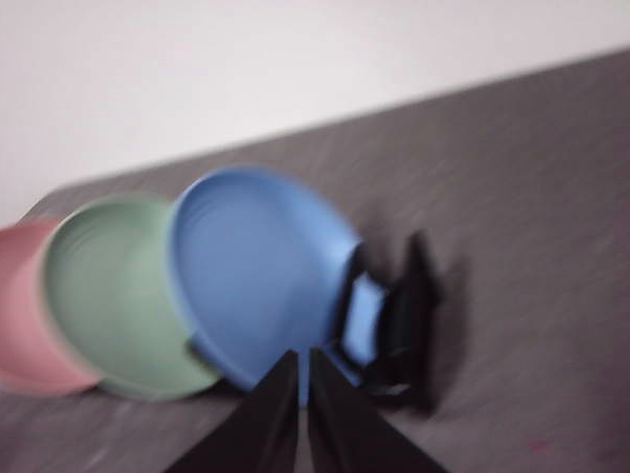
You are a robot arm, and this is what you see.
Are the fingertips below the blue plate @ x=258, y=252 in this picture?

yes

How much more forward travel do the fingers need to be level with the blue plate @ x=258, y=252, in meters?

0.260 meters

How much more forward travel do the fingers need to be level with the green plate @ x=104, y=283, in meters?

0.287 meters

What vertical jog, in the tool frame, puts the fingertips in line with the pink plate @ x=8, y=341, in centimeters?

17.6 centimeters down

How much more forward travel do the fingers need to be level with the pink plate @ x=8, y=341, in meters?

0.295 meters

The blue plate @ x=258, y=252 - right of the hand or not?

no

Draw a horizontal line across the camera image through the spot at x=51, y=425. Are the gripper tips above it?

yes

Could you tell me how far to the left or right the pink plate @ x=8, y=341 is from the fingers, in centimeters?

28.2 centimeters to the left

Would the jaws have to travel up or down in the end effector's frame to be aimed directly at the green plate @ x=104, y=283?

down

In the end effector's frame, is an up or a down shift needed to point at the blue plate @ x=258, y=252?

down

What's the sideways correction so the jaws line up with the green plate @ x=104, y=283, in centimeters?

17.8 centimeters to the left

